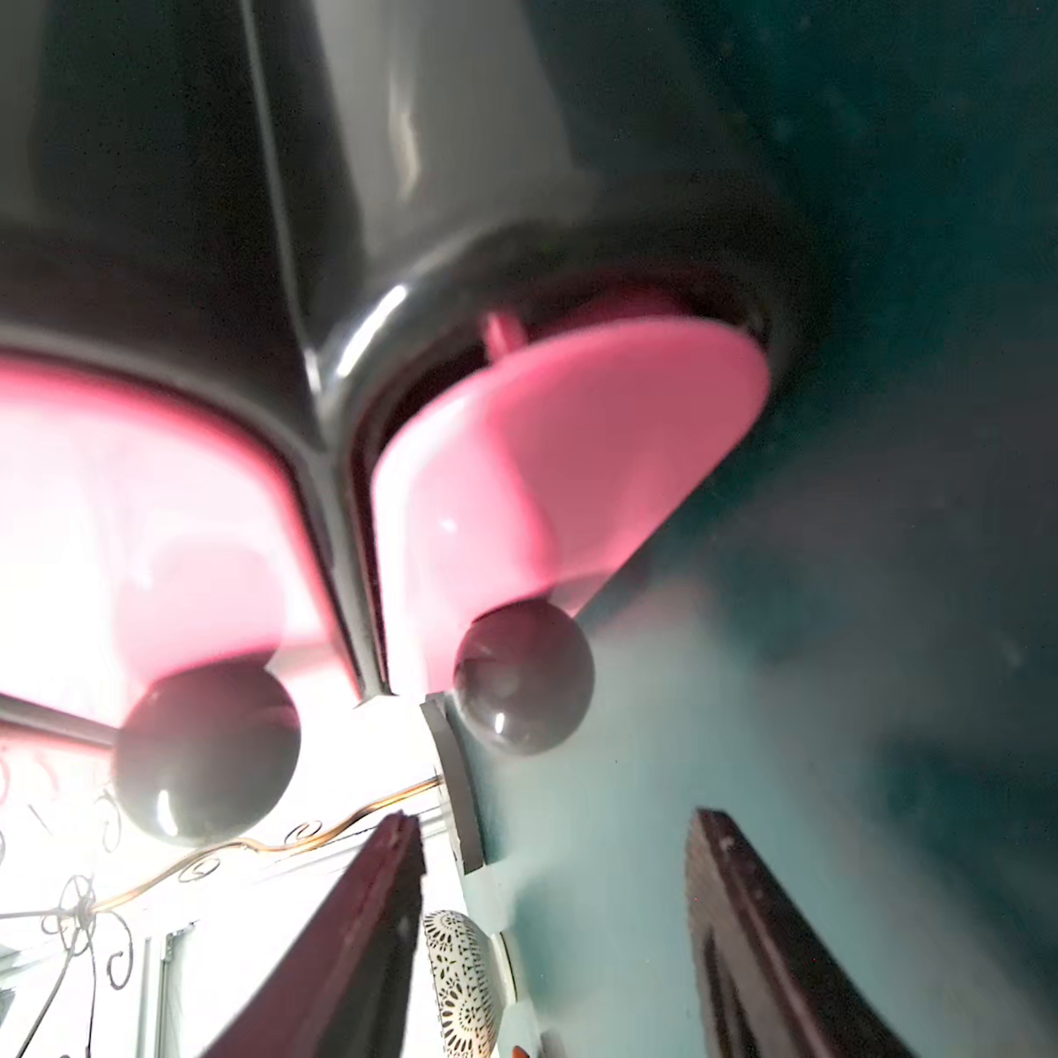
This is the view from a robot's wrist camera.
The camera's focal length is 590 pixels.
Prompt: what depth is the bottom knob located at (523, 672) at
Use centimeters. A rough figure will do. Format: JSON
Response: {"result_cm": 11}

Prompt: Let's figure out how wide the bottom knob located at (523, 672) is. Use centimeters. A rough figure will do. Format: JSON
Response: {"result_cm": 3}

